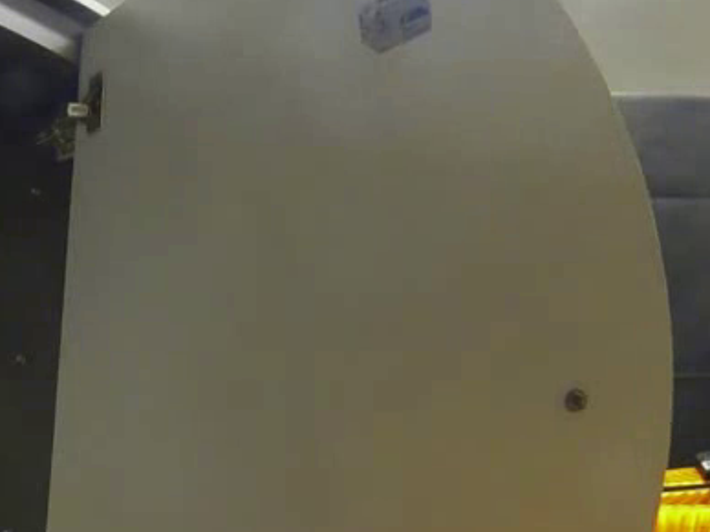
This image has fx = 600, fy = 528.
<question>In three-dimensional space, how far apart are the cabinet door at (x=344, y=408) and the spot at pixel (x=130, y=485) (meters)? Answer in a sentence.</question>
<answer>The real-world distance between the cabinet door at (x=344, y=408) and the spot at pixel (x=130, y=485) is approximately 0.152 meters.</answer>
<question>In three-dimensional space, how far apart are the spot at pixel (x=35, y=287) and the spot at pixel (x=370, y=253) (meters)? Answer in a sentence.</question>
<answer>The real-world distance between the spot at pixel (x=35, y=287) and the spot at pixel (x=370, y=253) is approximately 0.276 meters.</answer>
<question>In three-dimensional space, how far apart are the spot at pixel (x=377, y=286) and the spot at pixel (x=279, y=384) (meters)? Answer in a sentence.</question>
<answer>The real-world distance between the spot at pixel (x=377, y=286) and the spot at pixel (x=279, y=384) is approximately 0.079 meters.</answer>
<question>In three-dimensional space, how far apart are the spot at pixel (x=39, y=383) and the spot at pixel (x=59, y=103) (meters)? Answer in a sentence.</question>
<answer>The real-world distance between the spot at pixel (x=39, y=383) and the spot at pixel (x=59, y=103) is approximately 0.279 meters.</answer>
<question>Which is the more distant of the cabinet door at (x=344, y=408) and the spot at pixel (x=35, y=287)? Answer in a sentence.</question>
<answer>When the cabinet door at (x=344, y=408) and the spot at pixel (x=35, y=287) are compared by camera distance, the farther is the spot at pixel (x=35, y=287).</answer>
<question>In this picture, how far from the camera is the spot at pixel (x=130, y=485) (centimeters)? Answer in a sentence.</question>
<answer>The distance between the lens and the spot at pixel (x=130, y=485) is 31.9 centimeters.</answer>
